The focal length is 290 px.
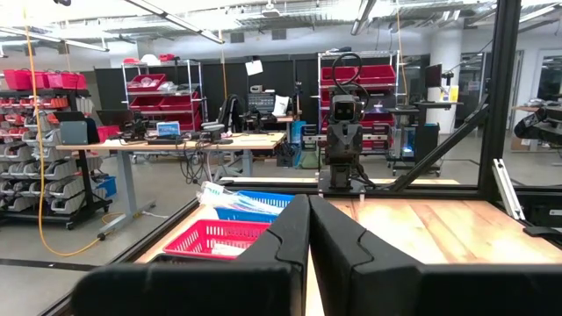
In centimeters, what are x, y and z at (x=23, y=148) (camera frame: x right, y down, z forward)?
(-231.2, -10.6, 250.1)

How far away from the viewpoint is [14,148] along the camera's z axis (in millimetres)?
2510

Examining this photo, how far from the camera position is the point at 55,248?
2.22 metres

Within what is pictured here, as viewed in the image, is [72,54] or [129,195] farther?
[72,54]

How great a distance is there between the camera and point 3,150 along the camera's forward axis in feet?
8.25

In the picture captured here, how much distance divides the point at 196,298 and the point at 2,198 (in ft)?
11.98

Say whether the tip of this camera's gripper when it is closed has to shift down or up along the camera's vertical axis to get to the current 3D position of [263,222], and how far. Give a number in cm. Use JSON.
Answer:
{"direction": "down", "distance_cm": 9.6}

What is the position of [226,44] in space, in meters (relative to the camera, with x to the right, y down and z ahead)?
(-0.943, -1.949, 4.746)

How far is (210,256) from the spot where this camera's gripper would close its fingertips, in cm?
32.2

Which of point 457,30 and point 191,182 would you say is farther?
point 457,30

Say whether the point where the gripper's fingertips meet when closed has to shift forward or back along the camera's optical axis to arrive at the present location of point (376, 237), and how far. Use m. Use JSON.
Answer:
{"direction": "back", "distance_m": 0.039}

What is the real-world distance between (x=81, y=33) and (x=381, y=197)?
18.612ft

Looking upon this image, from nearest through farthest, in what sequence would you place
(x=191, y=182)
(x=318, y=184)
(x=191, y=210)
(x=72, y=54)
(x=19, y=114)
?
1. (x=191, y=210)
2. (x=318, y=184)
3. (x=19, y=114)
4. (x=191, y=182)
5. (x=72, y=54)

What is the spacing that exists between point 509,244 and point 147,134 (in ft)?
8.12

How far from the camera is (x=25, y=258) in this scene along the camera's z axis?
82.69 inches

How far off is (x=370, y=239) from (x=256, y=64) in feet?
14.72

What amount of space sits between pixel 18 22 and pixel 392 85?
5.30 metres

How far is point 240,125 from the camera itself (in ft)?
10.18

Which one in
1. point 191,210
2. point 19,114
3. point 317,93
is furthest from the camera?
point 317,93

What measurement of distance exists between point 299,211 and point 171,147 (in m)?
2.19

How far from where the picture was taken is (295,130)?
3.71 metres

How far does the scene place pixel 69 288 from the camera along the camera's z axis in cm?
175.0

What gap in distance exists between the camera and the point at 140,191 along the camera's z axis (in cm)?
350.9

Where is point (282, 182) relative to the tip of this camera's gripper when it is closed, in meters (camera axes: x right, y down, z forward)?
(-0.013, 0.046, 0.755)

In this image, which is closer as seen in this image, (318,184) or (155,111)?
(318,184)

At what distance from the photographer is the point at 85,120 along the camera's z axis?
2267 mm

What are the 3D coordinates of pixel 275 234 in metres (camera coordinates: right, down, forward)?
(-0.002, 0.019, 0.073)
